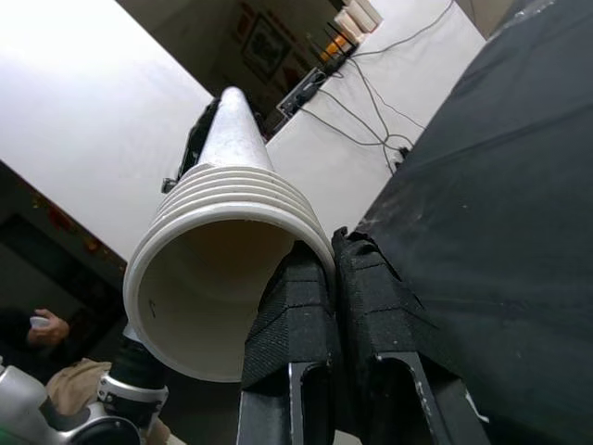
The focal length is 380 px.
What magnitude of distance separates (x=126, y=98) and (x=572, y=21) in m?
1.028

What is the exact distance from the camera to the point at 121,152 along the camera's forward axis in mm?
1050

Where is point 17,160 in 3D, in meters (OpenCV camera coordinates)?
(-0.738, -0.153, 0.978)

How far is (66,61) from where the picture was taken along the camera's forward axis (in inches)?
40.11

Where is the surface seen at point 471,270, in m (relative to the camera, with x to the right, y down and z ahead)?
(0.142, 0.042, 0.303)

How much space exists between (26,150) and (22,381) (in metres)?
0.924

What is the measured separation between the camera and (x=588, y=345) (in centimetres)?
18.8

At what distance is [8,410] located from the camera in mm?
264

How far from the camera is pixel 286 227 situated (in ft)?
0.274

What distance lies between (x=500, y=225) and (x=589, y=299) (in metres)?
0.116

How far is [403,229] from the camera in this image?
0.455 metres

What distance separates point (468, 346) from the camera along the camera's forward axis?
24.4 cm

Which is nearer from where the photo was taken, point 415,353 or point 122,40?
point 415,353

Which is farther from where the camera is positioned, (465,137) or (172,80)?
(172,80)

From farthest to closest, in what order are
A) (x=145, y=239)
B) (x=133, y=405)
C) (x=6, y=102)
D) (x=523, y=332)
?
(x=6, y=102) > (x=133, y=405) > (x=523, y=332) > (x=145, y=239)

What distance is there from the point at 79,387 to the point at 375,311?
1.249 metres

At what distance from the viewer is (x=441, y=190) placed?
1.476 ft

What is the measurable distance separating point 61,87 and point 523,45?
109.7 centimetres

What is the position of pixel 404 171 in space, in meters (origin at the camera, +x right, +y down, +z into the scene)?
(0.173, -0.076, 0.600)

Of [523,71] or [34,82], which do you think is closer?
[523,71]

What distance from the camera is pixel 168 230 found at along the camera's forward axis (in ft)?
0.262

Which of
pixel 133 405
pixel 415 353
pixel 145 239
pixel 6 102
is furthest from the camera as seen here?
pixel 6 102

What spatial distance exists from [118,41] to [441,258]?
1.107 metres
